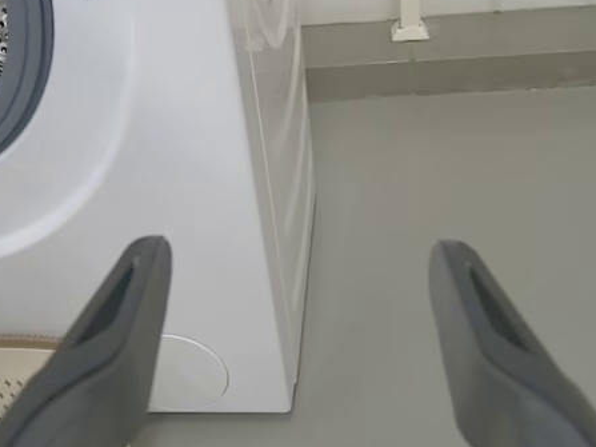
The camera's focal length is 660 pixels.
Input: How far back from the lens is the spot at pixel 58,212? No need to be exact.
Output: 52 centimetres.
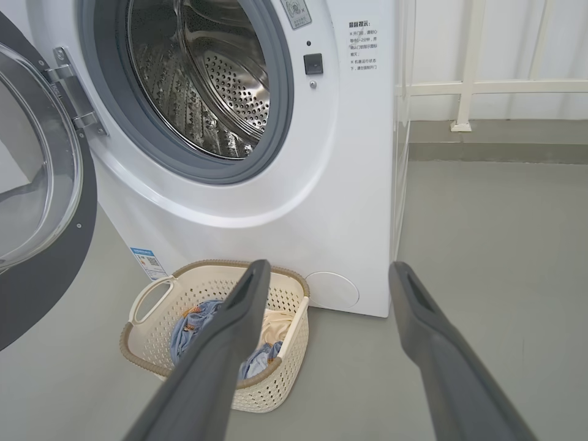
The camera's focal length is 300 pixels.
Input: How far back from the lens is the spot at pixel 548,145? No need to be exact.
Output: 90 centimetres.
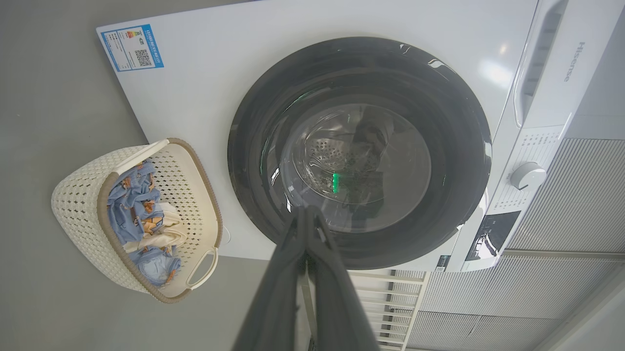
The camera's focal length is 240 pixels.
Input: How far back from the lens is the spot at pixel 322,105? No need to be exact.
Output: 41 centimetres.
